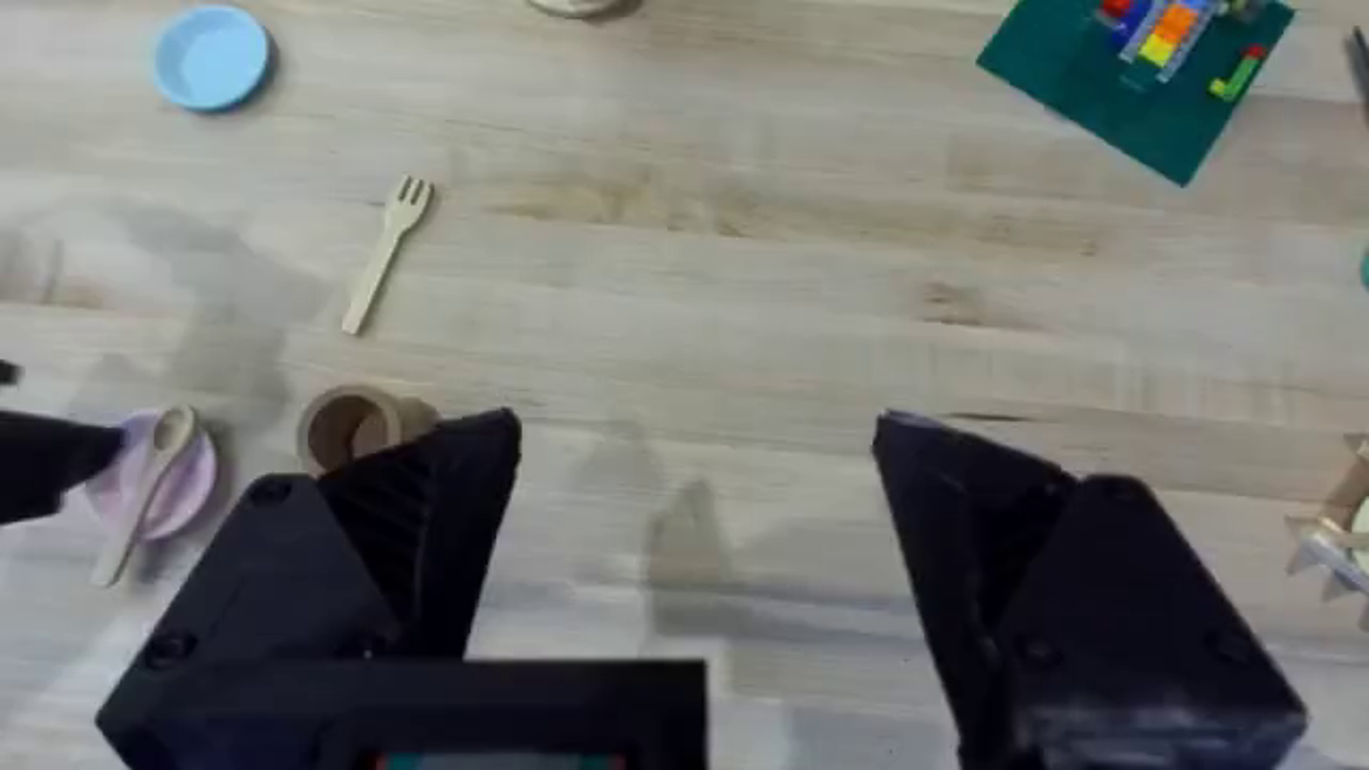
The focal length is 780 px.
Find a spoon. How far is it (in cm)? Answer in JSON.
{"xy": [178, 424], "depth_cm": 47.0}
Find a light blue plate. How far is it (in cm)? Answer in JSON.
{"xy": [210, 65], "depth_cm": 53.5}
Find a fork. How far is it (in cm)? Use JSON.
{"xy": [411, 199], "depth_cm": 51.4}
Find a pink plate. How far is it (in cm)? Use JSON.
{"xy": [187, 484], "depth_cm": 46.9}
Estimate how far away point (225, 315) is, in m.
0.500
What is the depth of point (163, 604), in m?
0.465
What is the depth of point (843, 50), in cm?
53.7
